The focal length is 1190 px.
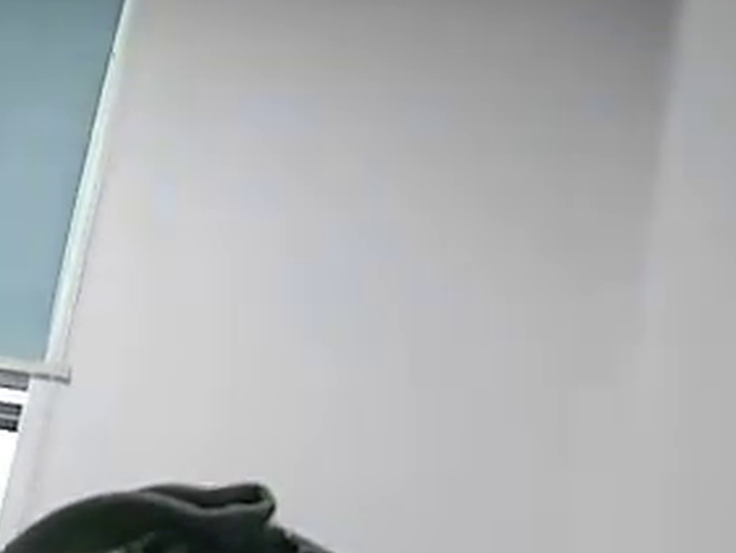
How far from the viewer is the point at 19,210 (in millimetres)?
2003

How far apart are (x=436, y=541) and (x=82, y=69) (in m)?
1.021

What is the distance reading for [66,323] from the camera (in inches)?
75.74

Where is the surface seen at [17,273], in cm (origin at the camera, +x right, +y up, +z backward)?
(-58.6, 0.5, -196.6)

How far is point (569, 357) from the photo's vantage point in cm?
178.2

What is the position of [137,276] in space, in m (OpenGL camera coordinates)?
(-0.378, 0.000, -1.937)

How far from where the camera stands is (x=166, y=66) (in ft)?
6.759

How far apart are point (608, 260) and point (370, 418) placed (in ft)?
1.413

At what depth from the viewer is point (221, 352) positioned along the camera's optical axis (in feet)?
6.144

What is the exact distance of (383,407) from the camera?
5.913 ft

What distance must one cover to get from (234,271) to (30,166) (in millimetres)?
421

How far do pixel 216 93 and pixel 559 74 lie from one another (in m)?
0.569

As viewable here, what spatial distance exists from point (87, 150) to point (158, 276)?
0.886ft

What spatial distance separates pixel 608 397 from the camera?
175.3 centimetres

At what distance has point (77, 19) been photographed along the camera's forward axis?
2.118 metres

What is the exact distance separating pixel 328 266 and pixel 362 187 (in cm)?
14.2

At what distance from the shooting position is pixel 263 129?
1.994 m

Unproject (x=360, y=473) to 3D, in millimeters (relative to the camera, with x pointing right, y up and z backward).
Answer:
(-12, -295, -1776)
